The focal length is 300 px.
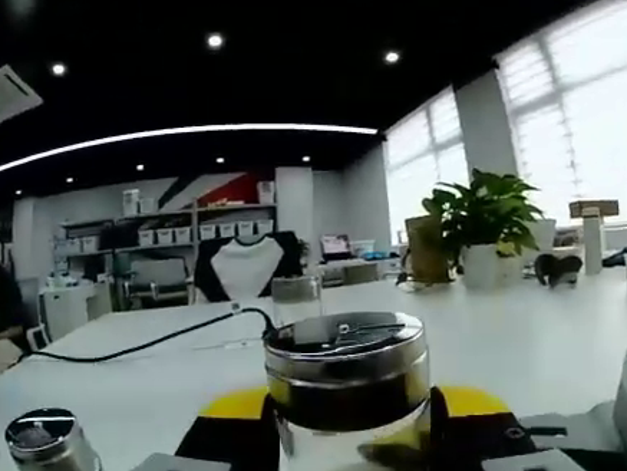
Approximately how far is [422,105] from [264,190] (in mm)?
3054

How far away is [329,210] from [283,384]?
5.58 meters

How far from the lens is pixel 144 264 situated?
4.45 m

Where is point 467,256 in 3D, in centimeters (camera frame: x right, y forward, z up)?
(45.3, 81.0, -5.8)

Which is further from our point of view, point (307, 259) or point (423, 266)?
point (307, 259)

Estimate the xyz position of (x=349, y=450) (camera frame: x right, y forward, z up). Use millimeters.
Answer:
(8, 69, -60)

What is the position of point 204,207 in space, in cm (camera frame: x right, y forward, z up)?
(-193.3, 506.8, 50.6)

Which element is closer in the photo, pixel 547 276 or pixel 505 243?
pixel 547 276

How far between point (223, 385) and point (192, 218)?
5.07 meters

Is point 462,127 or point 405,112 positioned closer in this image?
point 462,127

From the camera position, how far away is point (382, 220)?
4741 mm

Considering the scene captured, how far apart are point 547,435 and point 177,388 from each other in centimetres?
37.4

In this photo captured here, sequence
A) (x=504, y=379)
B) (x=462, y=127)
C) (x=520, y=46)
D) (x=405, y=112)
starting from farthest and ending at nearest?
(x=405, y=112), (x=462, y=127), (x=520, y=46), (x=504, y=379)

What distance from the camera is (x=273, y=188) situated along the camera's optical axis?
5.40 m

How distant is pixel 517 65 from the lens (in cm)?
198.2

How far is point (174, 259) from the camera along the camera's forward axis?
14.686ft

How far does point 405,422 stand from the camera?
0.238ft

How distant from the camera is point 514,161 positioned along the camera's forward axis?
7.168 ft

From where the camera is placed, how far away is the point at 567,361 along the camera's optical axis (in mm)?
225

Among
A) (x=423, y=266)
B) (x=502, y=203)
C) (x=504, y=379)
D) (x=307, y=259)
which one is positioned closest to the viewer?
(x=504, y=379)

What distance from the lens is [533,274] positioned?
82.5cm

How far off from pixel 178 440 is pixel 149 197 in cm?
573.2

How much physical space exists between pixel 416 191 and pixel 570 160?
2.23 metres
